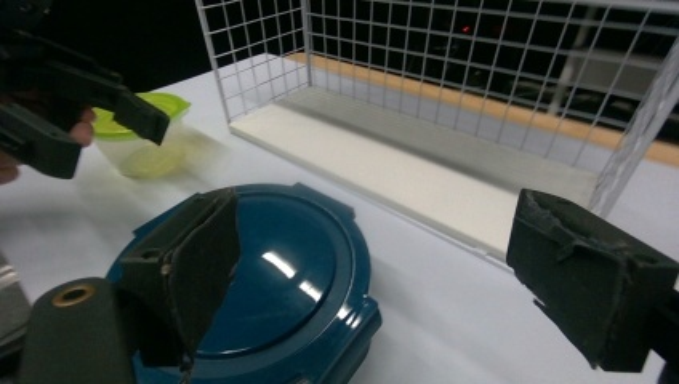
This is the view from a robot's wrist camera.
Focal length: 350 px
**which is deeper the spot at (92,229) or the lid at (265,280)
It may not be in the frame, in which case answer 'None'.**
The spot at (92,229)

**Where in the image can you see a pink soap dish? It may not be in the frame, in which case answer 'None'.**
None

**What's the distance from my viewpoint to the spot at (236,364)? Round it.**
6 inches

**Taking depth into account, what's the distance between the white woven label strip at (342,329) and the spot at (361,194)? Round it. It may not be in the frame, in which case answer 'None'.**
None

